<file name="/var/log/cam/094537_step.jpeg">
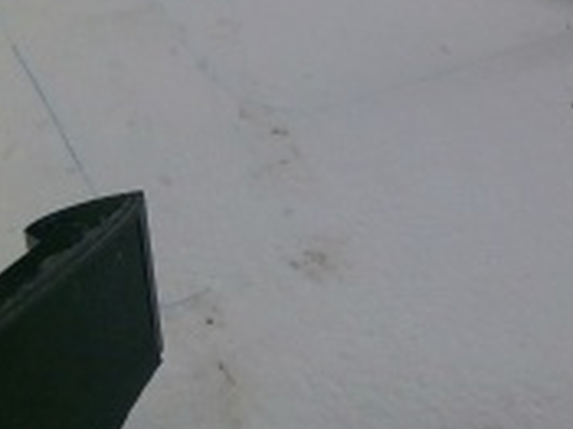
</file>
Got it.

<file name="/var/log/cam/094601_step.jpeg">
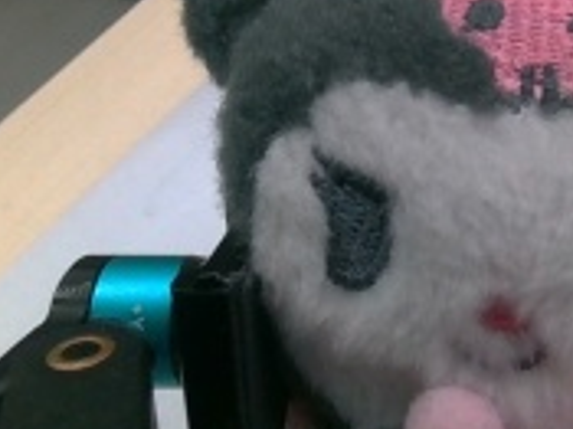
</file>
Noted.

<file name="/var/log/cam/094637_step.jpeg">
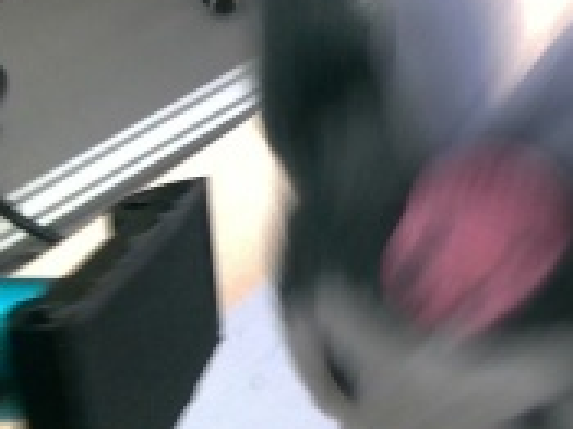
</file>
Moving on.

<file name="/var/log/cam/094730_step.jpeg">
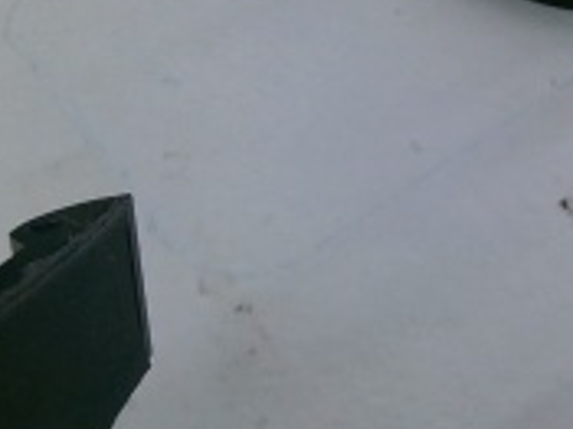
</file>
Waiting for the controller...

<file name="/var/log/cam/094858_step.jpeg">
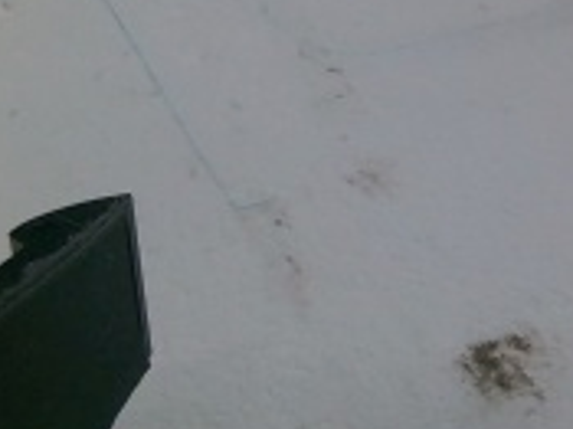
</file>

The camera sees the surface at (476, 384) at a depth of 0.184 m.
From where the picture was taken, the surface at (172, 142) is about 0.237 m away.
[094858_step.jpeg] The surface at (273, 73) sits 0.263 m from the camera.
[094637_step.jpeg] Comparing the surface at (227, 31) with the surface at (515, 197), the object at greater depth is the surface at (227, 31).
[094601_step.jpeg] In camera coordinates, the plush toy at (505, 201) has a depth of 0.061 m.
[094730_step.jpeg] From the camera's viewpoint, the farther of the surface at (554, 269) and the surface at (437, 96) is the surface at (437, 96).
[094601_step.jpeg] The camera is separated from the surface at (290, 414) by 0.084 m.
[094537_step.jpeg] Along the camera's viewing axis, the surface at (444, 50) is 0.281 m out.
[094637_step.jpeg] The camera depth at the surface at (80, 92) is 1.203 m.
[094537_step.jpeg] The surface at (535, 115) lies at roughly 0.255 m from the camera.
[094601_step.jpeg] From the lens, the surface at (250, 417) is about 0.079 m away.
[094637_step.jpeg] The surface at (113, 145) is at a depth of 1.147 m.
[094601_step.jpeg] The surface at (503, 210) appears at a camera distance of 0.061 m.
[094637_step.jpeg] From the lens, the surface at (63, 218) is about 1.113 m away.
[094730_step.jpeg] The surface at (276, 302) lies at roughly 0.230 m from the camera.
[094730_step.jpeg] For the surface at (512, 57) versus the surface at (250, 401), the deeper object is the surface at (512, 57).
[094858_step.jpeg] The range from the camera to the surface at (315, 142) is 0.241 m.
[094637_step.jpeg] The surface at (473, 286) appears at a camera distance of 0.111 m.
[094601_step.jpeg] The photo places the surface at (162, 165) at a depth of 0.359 m.
